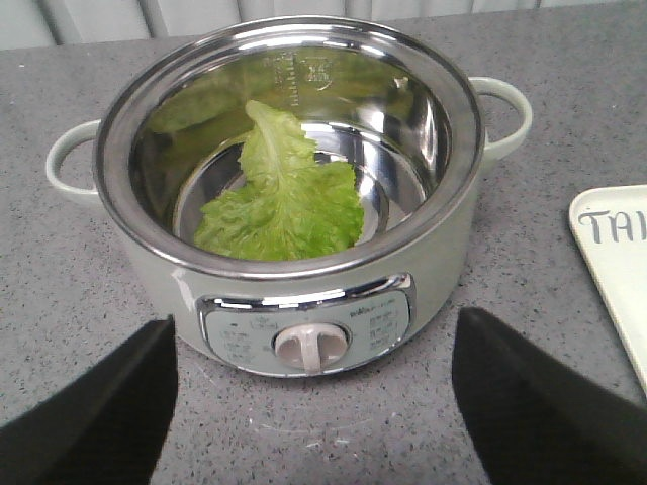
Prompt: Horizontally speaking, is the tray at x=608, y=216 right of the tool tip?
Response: Yep

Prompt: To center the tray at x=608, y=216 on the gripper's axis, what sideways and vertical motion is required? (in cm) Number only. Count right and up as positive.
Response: [24.3, -7.3]

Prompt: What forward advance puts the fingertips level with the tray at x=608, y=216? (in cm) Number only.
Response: 27.2

